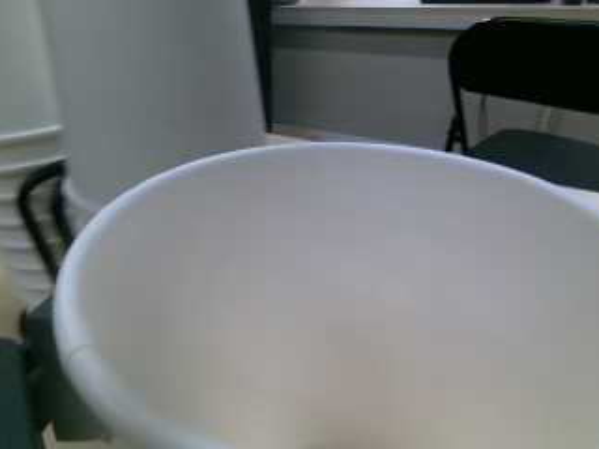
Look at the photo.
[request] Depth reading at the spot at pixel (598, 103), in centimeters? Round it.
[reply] Estimated at 80cm.
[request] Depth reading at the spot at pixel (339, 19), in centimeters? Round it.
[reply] Estimated at 155cm.
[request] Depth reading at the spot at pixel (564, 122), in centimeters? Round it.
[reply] Estimated at 130cm.
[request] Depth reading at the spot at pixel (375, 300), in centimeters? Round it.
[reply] Estimated at 10cm.
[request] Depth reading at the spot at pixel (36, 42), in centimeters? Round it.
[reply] Estimated at 19cm.
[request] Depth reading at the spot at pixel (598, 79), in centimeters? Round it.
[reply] Estimated at 76cm.
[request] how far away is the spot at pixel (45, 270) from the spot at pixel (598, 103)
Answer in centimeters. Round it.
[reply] Roughly 97cm in a straight line.
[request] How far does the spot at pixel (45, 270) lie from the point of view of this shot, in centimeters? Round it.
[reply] The camera is 22cm from the spot at pixel (45, 270).
